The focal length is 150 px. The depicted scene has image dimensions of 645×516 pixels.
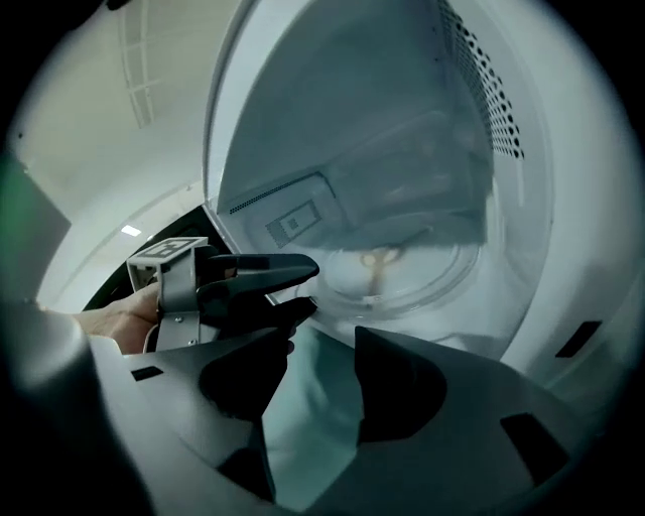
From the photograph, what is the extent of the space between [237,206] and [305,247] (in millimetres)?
160

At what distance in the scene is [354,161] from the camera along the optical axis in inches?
11.07

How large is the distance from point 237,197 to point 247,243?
0.075 m

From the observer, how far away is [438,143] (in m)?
0.171

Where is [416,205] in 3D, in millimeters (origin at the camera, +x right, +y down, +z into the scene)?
(175, -94, 255)

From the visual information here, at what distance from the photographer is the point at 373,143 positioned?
236 millimetres

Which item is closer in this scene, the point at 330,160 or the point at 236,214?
the point at 236,214

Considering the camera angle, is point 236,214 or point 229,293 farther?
point 236,214

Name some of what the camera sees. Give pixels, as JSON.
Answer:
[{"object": "turntable plate", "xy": [408, 278]}]

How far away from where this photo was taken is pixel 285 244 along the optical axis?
302 mm

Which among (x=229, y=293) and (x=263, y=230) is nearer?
(x=229, y=293)

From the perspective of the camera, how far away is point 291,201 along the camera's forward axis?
0.990 feet

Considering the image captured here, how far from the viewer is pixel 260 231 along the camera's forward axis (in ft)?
0.848

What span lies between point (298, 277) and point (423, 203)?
26.1 cm

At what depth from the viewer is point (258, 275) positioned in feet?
0.379

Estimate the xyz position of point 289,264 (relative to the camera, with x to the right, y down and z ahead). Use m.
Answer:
(-0.030, 0.009, 0.133)

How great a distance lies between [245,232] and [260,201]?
2.39 inches

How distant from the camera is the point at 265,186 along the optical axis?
23.2 centimetres
